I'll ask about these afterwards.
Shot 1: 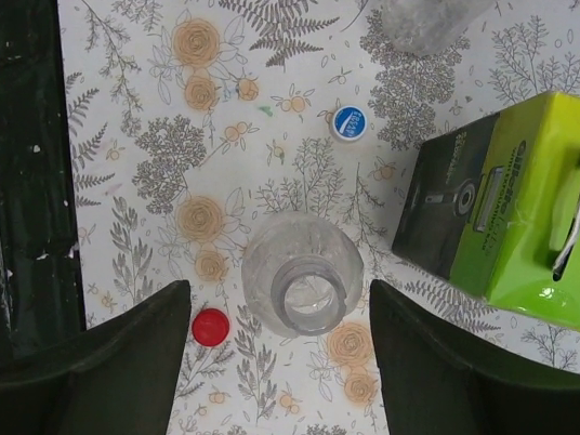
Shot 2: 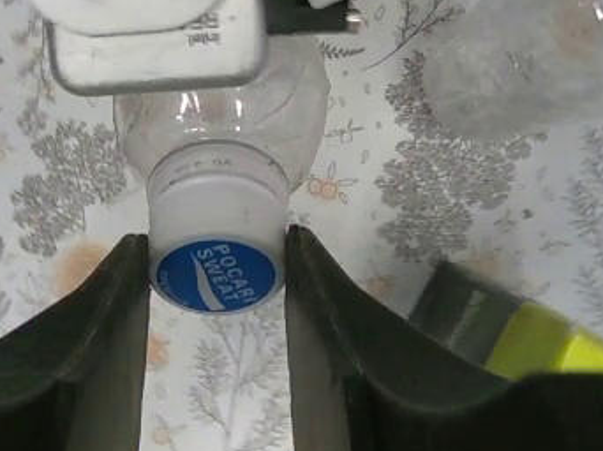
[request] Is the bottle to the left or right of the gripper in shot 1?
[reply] right
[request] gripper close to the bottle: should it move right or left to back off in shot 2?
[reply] left
